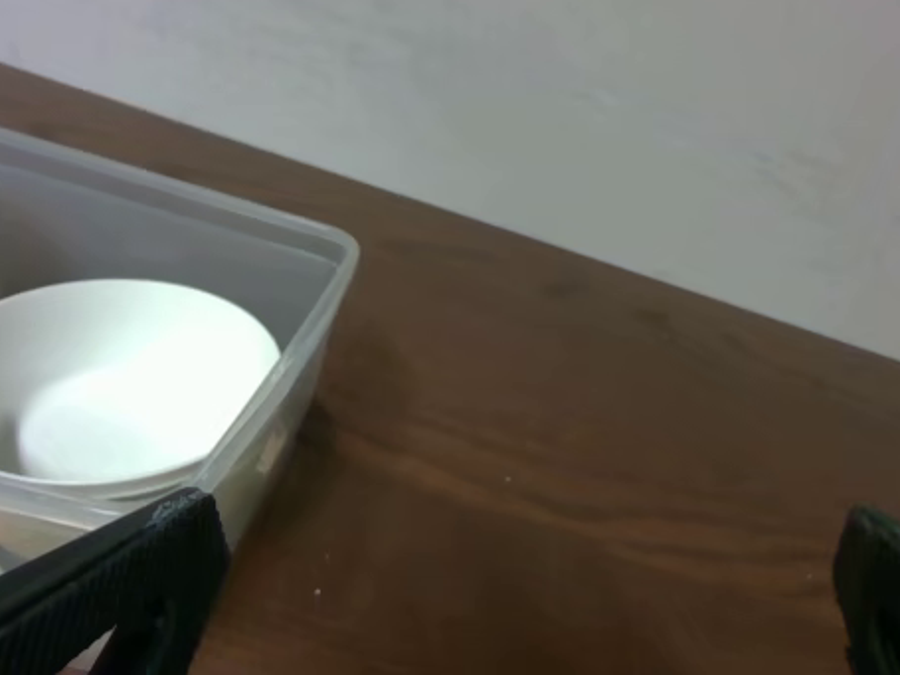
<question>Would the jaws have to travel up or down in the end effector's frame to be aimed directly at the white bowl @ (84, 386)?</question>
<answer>It's down.</answer>
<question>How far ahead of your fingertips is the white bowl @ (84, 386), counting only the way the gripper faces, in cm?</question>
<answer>About 15.0 cm along the axis.</answer>
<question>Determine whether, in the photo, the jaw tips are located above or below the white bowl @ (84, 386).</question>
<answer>The jaw tips appear below the white bowl @ (84, 386) in the photo.</answer>
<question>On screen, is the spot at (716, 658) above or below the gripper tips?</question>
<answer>The spot at (716, 658) appears below the gripper tips in the photo.</answer>
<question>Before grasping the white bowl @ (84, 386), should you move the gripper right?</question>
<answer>Nope</answer>
